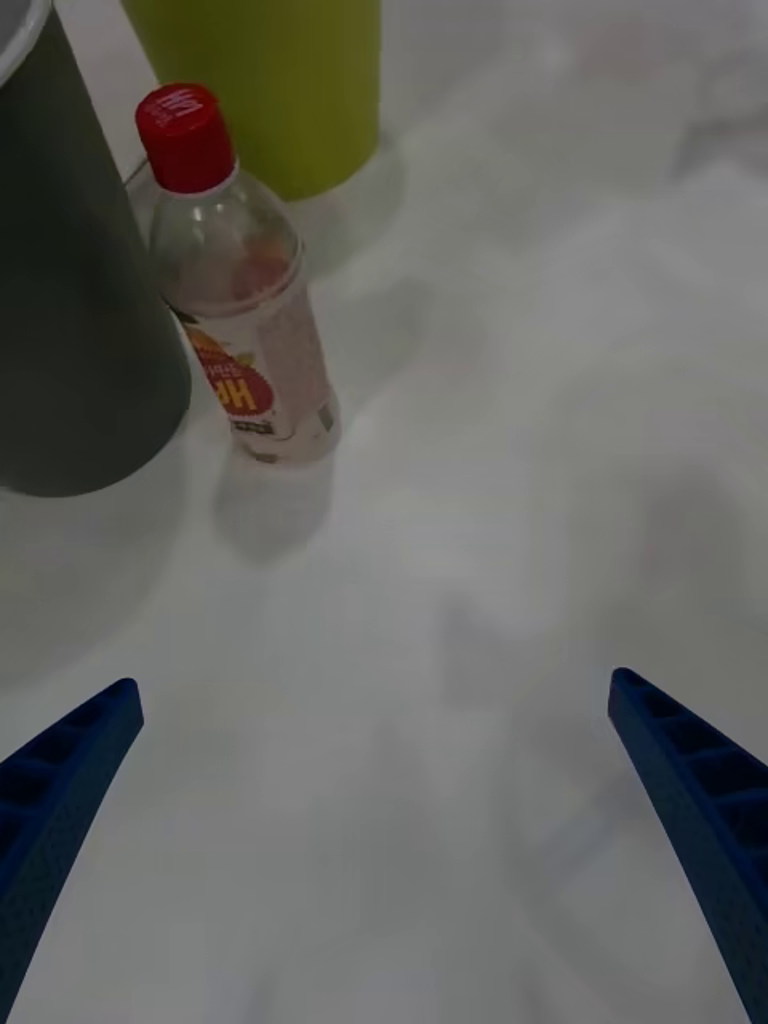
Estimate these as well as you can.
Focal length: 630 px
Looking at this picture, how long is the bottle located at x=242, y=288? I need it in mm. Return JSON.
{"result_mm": 202}

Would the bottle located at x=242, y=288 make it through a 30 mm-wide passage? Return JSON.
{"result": false}

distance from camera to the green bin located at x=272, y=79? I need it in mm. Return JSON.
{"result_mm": 402}

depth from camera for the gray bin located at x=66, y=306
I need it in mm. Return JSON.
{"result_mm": 279}

